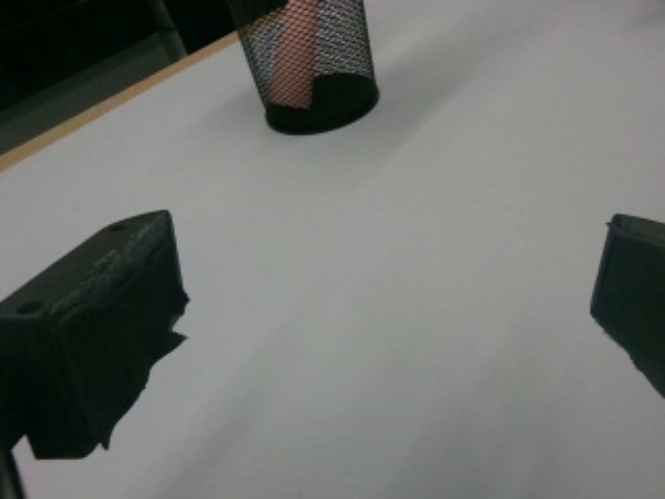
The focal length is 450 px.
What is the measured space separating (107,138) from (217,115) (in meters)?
0.09

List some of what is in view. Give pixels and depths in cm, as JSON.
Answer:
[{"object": "cup", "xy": [310, 63], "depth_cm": 27.6}]

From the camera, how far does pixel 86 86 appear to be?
159.5 cm

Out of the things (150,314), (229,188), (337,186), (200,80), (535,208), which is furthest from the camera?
(200,80)

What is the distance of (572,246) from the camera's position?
0.18m

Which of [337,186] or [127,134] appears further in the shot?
[127,134]

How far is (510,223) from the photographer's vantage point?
0.658ft

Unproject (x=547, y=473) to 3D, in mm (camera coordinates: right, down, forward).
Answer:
(61, 63, 123)

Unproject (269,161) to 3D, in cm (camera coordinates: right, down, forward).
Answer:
(-4.0, -5.6, 28.9)

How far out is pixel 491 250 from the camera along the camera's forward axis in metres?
0.19

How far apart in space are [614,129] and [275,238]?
191 millimetres

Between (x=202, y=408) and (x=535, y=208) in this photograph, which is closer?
(x=202, y=408)

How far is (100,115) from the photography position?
0.44 m

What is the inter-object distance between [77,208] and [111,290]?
0.847 feet

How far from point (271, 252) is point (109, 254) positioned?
0.478ft

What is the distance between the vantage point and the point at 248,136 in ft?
1.05

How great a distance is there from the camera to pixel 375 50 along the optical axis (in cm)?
39.1

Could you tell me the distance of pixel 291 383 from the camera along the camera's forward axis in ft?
0.54
